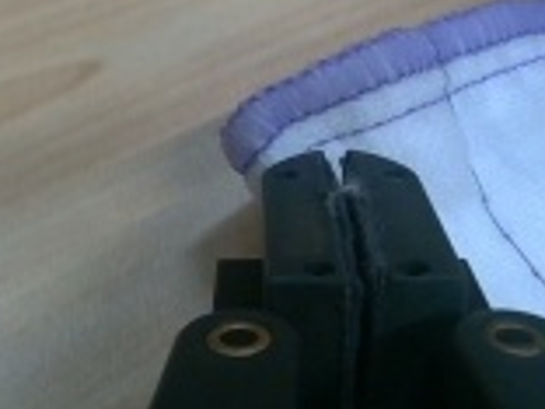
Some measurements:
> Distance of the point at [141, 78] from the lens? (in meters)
0.136 m
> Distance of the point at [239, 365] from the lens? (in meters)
0.069 m
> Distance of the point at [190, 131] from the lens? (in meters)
0.133 m
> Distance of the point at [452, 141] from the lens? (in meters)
0.121 m
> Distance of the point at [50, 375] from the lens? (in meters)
0.111 m
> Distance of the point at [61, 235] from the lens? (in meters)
0.121 m
